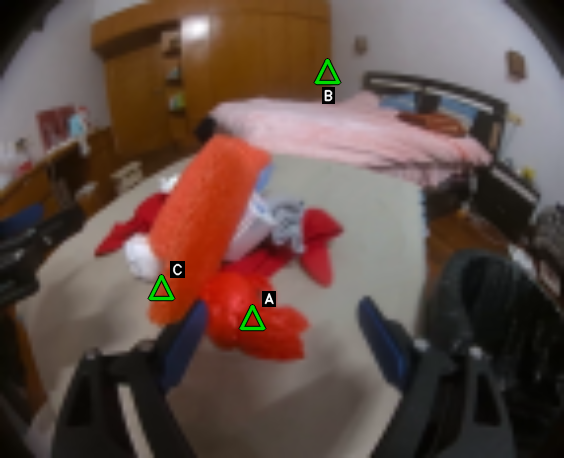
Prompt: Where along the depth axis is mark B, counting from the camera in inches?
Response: 108 inches from the camera.

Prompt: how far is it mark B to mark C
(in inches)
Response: 155 inches or so.

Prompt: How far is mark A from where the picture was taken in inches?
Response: Depth: 5 inches.

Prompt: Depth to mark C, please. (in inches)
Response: Its depth is about 5 inches.

